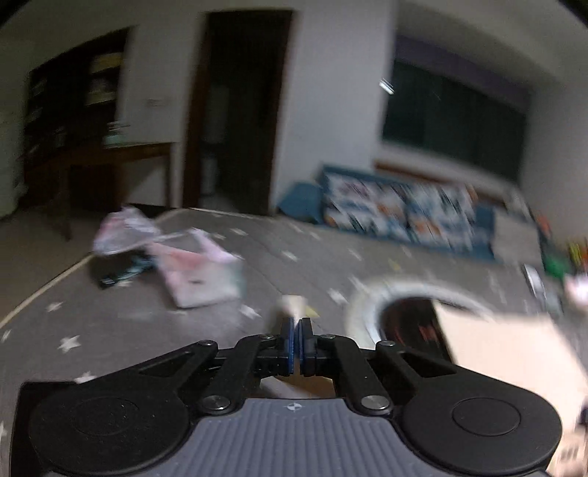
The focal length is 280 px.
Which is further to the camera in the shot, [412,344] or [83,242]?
[83,242]

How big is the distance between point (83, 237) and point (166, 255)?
2208mm

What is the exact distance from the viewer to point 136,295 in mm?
309

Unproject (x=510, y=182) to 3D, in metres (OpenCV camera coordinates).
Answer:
(2.611, -0.920, 2.466)

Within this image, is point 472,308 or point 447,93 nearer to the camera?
point 472,308

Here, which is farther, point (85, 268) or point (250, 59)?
point (250, 59)

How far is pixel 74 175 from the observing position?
6.884 feet

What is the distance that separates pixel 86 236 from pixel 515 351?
2634mm

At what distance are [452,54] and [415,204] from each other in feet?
6.60

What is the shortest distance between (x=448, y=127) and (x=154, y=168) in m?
3.04

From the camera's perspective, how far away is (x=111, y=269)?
0.35 m

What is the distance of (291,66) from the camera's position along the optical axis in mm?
1778

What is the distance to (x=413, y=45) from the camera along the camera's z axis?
2.02 m

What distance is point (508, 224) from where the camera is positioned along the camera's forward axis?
1836 mm

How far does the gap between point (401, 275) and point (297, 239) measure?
22.0 centimetres

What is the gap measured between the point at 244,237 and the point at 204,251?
0.22m

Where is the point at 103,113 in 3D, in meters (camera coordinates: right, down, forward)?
(-2.045, -1.546, 2.065)

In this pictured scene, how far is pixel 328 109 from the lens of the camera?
1.90 metres

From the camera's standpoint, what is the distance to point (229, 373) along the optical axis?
74 mm

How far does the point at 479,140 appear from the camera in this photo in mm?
2378

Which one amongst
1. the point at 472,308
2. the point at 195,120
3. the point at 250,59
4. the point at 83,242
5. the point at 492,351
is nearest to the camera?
the point at 492,351

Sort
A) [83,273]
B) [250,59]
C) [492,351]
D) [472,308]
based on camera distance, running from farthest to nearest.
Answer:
[250,59], [472,308], [83,273], [492,351]

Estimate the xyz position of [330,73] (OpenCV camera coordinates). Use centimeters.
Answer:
(26.9, -145.1, 177.6)
